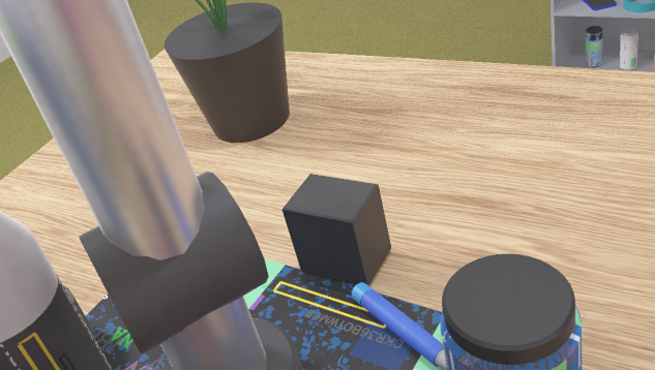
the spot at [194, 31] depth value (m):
0.824
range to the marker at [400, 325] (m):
0.558
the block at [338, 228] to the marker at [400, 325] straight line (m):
0.091
